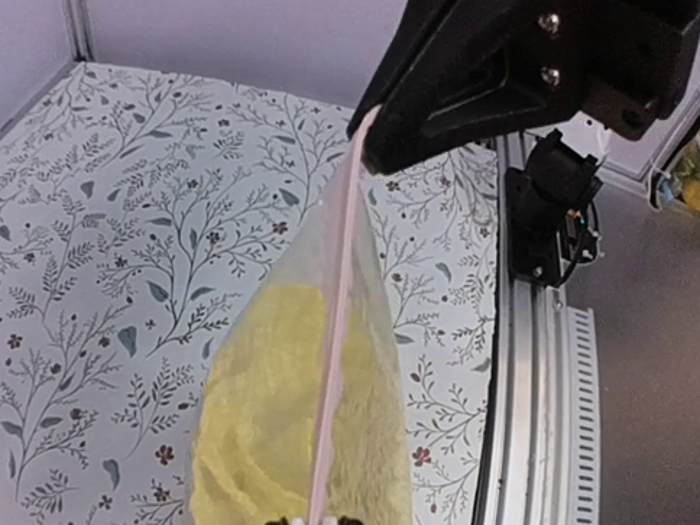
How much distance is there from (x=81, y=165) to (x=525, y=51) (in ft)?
1.943

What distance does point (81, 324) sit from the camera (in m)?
0.438

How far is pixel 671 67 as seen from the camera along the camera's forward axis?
114 mm

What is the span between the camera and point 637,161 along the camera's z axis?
741 millimetres

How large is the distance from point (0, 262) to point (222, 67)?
1.590ft

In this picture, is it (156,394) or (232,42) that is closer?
(156,394)

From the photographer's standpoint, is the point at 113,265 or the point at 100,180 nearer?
the point at 113,265

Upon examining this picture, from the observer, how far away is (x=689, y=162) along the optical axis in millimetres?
692

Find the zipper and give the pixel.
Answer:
[337, 340]

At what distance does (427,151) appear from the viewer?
0.137 m

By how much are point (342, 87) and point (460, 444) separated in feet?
1.873

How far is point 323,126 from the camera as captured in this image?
67.8 centimetres

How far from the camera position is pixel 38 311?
0.436 meters

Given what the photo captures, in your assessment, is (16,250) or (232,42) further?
(232,42)

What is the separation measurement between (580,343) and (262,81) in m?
0.624

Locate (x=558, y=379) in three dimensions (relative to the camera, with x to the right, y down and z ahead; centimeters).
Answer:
(22.7, 12.3, 49.0)

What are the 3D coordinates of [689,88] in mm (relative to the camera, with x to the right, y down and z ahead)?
(524, -270, 609)

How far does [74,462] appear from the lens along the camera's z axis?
358 mm
